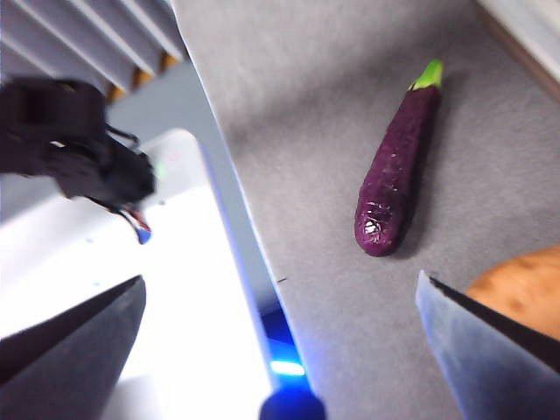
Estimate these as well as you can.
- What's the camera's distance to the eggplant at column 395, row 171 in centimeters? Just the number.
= 30.3
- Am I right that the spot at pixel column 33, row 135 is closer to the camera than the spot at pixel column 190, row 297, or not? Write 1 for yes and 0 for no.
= 1
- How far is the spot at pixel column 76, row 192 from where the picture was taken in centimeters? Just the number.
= 36.1
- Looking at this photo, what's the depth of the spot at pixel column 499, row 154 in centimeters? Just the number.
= 31.3
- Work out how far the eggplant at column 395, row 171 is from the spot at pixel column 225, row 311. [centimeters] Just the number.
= 19.1
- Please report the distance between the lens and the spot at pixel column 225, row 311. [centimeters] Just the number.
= 35.5
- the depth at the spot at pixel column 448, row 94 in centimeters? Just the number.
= 34.4
